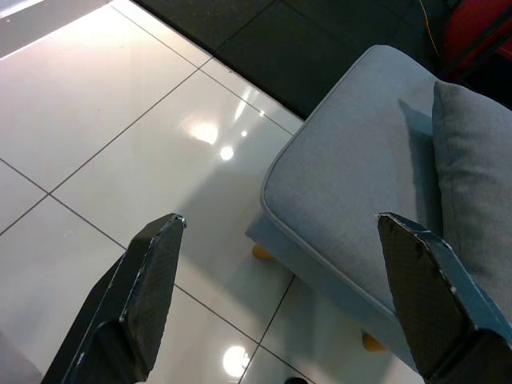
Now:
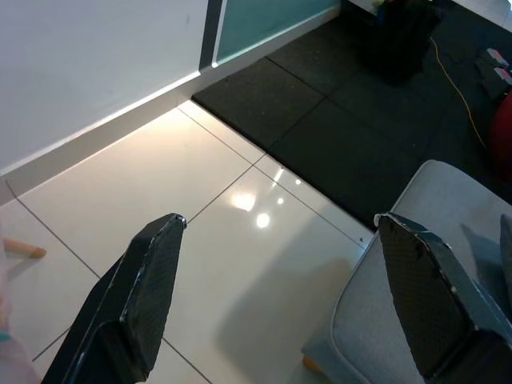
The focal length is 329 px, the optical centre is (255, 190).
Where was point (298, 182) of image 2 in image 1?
[247, 85]
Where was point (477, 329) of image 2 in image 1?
on the gripper
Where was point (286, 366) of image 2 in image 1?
[235, 255]
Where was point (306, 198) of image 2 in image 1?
[256, 101]
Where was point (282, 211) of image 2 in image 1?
[230, 114]
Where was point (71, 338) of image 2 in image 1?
on the gripper
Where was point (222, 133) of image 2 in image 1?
[164, 34]
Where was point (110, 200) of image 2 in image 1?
[37, 102]
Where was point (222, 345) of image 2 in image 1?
hidden
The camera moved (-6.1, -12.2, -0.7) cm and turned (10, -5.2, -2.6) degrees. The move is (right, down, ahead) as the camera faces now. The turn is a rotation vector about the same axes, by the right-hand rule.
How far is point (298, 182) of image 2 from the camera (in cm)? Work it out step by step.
Same point in image 1: (247, 85)
Lens distortion: small
With the camera's turn undone = (247, 85) rotated by (-10, 5.2, 2.6) degrees = (280, 146)
Disparity in y = 146 - 182 = -36 px
Pixels from centre = 146 - 190 = -44 px
Depth = (focal length * move down - pixels from centre * move ahead) / disparity = (329 * (-12.2) - (-44) * (-0.7)) / (-36) = (-4013.8 - 30.8) / (-36) = -4044.6 / (-36) = 112.3 cm
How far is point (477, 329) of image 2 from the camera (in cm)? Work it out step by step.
Same point in image 1: it moves with the camera, so can't triangulate
Estimated depth: about 6.3 cm
